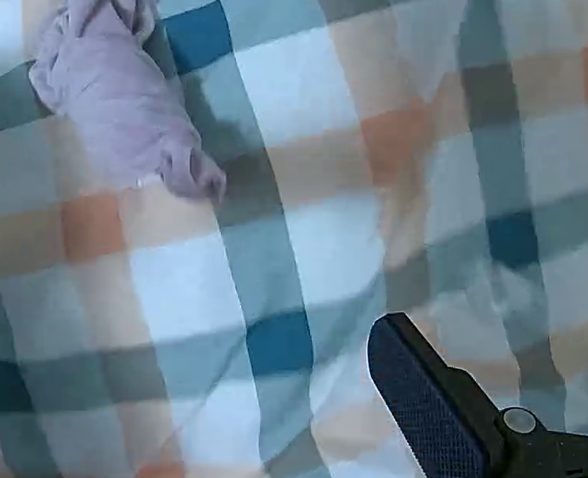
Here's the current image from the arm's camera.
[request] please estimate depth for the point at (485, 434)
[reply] 7.6 centimetres
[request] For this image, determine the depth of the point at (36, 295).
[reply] 21.2 centimetres
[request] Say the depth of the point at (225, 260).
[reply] 21.7 centimetres
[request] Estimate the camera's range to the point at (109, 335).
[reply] 21.6 centimetres
